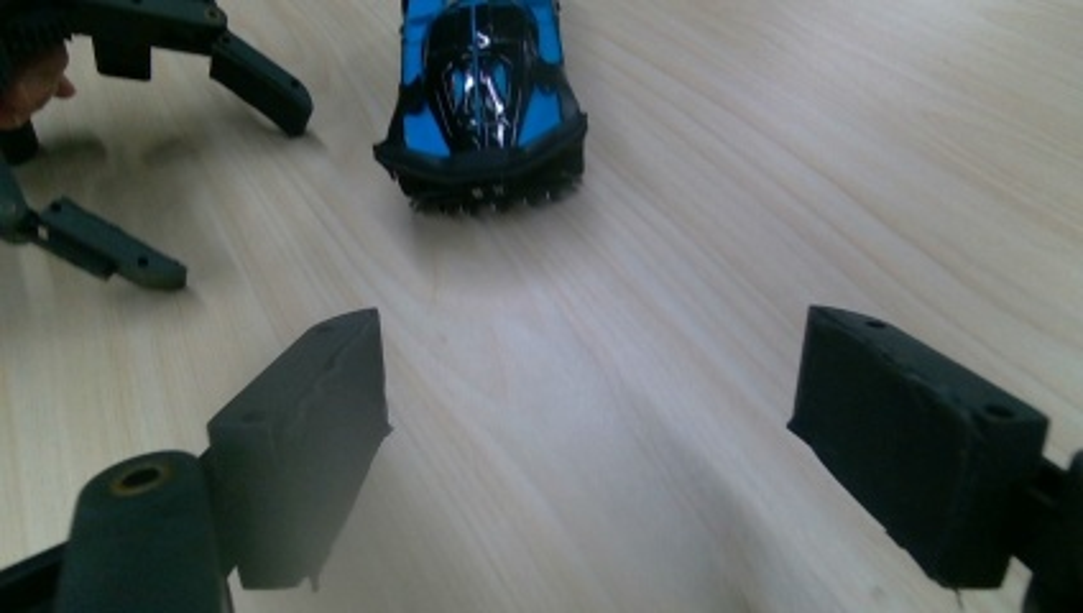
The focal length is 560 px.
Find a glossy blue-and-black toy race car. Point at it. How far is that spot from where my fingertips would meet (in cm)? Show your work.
Where the fingertips would meet: pixel (584, 338), depth ~ 11.2 cm
Glossy blue-and-black toy race car: pixel (486, 134), depth ~ 18.0 cm
Forward = object depth - fingertip depth = 18.0 - 11.2 = 6.8 cm
Right of the fingertips ~ -2.6 cm
Down from the fingertips ~ -6.2 cm
Straight-line distance = sqrt(forward**2 + right**2 + down**2) = sqrt(6.8**2 + (-2.6)**2 + (-6.2)**2) = 9.6 cm
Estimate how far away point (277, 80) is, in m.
0.215
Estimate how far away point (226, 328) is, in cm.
18.6
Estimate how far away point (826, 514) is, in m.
0.134
